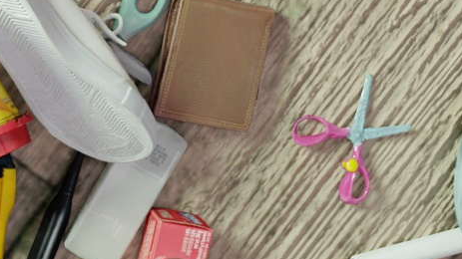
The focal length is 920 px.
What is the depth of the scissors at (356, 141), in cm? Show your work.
Opposite edges: (302, 116), (365, 199)
Real span across the view ≈ 10.5 cm
Apparent span = √((365 − 302)² + (199 − 116)²) = 104 px
Depth = focal length × real span / apparent span = 920 × 10.5 / 104 = 92.9 cm
